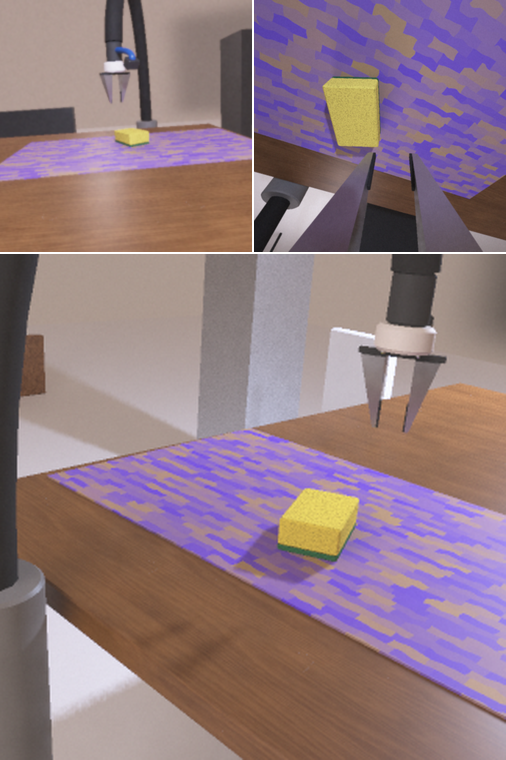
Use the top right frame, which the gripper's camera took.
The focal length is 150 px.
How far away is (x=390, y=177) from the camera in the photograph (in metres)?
0.335

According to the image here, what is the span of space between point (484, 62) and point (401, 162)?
0.215 m

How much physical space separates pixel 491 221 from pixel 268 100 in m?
0.623

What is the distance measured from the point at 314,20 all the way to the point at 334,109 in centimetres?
10.1

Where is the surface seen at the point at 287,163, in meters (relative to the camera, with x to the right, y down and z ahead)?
(-0.194, 0.080, 0.337)

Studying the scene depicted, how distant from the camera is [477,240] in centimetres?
200.9

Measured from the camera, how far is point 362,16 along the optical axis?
16.7 centimetres

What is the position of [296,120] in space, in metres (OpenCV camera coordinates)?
(-0.136, -0.009, 0.263)

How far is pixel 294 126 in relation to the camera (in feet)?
0.890

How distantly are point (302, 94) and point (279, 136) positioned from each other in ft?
0.357

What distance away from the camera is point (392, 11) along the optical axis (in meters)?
0.160

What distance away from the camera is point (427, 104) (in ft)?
0.720

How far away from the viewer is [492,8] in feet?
0.482

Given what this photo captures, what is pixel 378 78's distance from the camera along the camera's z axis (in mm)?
205

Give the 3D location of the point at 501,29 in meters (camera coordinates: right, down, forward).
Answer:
(0.137, -0.108, 0.156)

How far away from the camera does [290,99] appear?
240 millimetres
